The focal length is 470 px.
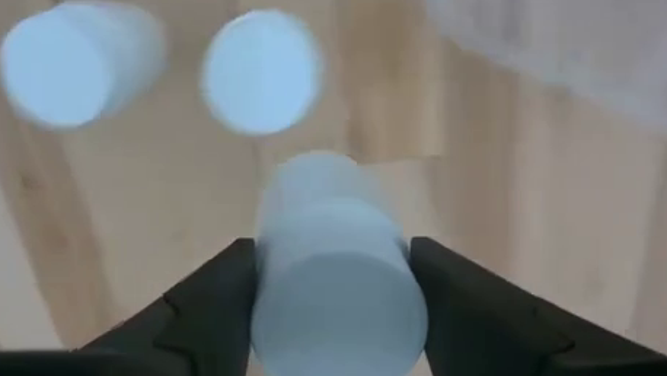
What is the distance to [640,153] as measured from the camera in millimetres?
246

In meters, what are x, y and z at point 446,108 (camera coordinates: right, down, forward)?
(0.053, -0.038, 0.229)

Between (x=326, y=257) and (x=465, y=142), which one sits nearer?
(x=326, y=257)

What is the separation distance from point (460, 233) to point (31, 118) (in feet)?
0.731

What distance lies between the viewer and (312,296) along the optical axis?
0.089 m

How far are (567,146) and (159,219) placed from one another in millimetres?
207

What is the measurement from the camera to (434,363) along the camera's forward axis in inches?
3.68

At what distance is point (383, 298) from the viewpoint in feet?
0.296

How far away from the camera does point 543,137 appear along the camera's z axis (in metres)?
0.239

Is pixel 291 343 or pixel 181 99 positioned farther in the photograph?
pixel 181 99

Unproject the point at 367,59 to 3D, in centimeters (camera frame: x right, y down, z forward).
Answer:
(1.5, -5.9, 21.6)

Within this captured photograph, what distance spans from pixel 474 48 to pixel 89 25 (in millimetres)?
161

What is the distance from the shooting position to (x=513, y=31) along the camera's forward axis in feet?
0.713

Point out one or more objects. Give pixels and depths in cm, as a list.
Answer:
- pill bottle (334, 273): 8.8 cm

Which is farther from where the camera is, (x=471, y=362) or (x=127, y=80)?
(x=127, y=80)

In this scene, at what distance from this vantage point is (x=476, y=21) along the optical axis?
21.4 cm

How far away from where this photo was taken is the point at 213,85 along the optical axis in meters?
0.145

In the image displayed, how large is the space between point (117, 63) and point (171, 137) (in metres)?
0.077
